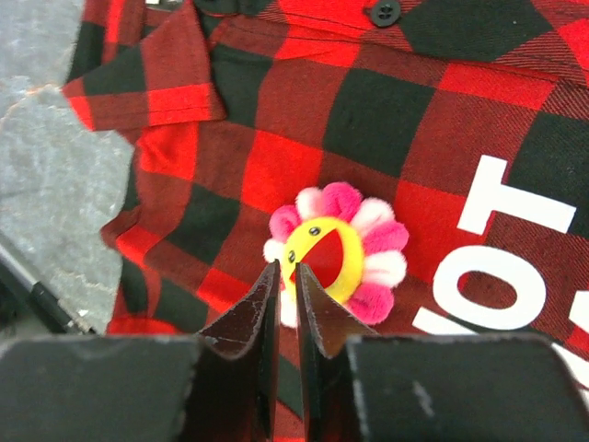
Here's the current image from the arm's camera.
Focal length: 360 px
Q: What distance separates the white lettering near <515, 207> from the shirt near <369, 120> (cm)?
A: It comes to 7 centimetres.
Q: Can you tell how far the point at <36, 35> is from the camera (cm)?
A: Somewhere near 26 centimetres.
Q: distance camera the shirt near <369, 120>
Answer in cm.
A: I'd say 16 centimetres.
Q: Camera-to-point at <507, 250> range (cm)?
A: Estimated at 14 centimetres.
Q: From this vantage point, how far off is the white lettering near <515, 207> (cm)?
A: 14 centimetres from the camera.
Q: Which one is less deep in the scene, the point at <210, 265> or the brooch near <340, 249>?
A: That would be the brooch near <340, 249>.
